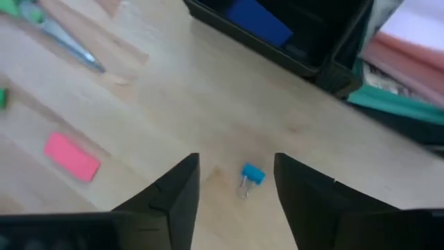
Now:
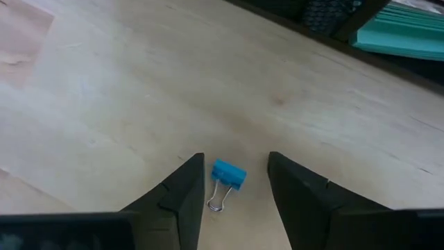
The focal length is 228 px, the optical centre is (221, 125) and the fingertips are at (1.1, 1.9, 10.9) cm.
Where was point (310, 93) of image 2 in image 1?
[315, 127]
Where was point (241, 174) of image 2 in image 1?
[261, 174]
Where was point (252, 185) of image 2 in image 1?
[268, 183]
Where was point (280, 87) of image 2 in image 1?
[295, 122]
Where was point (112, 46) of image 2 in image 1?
[185, 80]
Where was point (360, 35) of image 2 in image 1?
[352, 96]
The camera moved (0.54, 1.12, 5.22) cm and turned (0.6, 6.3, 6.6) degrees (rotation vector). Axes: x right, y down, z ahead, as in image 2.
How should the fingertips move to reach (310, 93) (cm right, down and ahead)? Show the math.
Same point in image 1: (315, 127)
Lens distortion: small
Without the rotation = (315, 127) rotated by (-0.6, -6.3, -6.6) degrees = (287, 120)
Shift in y = 120 - 93 = 27 px
Pixels from centre = 120 - 125 = -5 px
Depth = (focal length * move down - pixels from centre * move ahead) / shift = (228 * 1.12 - (-5) * 5.22) / 27 = (255.36 - (-26.1)) / 27 = 281.46 / 27 = 10.4 cm
Right of the camera = (x - centre x) * depth / focal length = (310 - 221) * 10.4 / 228 = 4.1 cm
Down from the camera = (y - centre y) * depth / focal length = (93 - 125) * 10.4 / 228 = -1.5 cm
From the fingertips = (right, down, depth) - fingertips = (4.1, -1.5, 10.4) - (1.1, 1.9, 10.9) = (3.0, -3.4, -0.5) cm
Between the fingers? no
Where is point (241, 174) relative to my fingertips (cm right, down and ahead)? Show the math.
Same point in image 1: (261, 174)
Lens distortion: small
Without the rotation = (261, 174) rotated by (-0.6, -6.3, -6.6) degrees = (241, 172)
Shift in y = 172 - 174 = -2 px, too small to triangulate
Depth by eye: about 9.8 cm
Right of the camera = (x - centre x) * depth / focal length = (241 - 221) * 9.8 / 228 = 0.9 cm
Down from the camera = (y - centre y) * depth / focal length = (174 - 125) * 9.8 / 228 = 2.1 cm
From the fingertips = (right, down, depth) - fingertips = (0.9, 2.1, 9.8) - (1.1, 1.9, 10.9) = (-0.2, 0.2, -1.1) cm
Between the fingers? yes
